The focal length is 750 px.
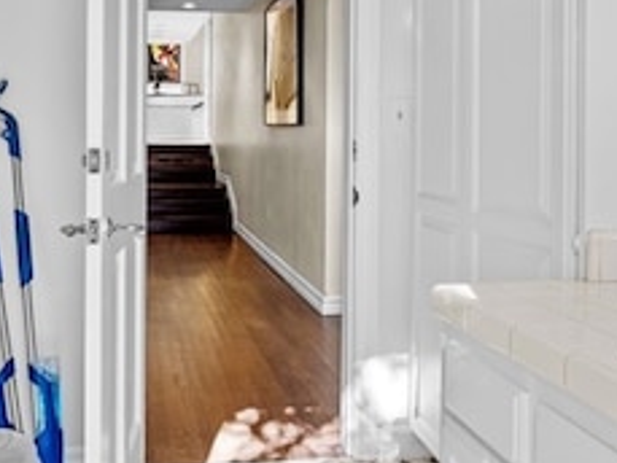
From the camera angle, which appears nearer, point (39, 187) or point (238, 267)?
point (39, 187)

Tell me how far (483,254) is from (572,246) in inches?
16.4

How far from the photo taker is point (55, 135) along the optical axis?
7.52ft

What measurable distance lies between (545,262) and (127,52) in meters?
1.14

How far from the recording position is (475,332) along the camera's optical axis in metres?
1.33

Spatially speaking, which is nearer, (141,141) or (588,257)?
(588,257)

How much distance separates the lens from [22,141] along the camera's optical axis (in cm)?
228

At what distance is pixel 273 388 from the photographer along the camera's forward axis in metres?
3.28

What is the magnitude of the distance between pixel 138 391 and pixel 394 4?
1.49 metres

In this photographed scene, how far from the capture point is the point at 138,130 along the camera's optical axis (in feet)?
6.83

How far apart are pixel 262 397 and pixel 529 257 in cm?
162

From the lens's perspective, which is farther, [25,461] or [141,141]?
[141,141]

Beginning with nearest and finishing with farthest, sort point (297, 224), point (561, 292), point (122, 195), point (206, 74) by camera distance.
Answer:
point (561, 292) < point (122, 195) < point (297, 224) < point (206, 74)

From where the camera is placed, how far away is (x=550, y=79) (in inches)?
68.0

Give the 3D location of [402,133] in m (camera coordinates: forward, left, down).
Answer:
(2.59, -0.31, -0.34)

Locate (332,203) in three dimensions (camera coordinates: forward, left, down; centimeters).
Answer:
(454, -13, -18)

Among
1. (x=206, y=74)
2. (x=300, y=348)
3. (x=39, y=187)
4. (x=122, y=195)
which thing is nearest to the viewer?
(x=122, y=195)

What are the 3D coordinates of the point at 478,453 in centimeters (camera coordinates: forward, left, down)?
(141, -29, 38)

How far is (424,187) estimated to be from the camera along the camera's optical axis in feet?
8.10

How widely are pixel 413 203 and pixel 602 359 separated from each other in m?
1.54

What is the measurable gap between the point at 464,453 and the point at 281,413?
162 centimetres

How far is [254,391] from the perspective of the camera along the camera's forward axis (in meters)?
3.24

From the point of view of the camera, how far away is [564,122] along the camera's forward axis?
5.51ft
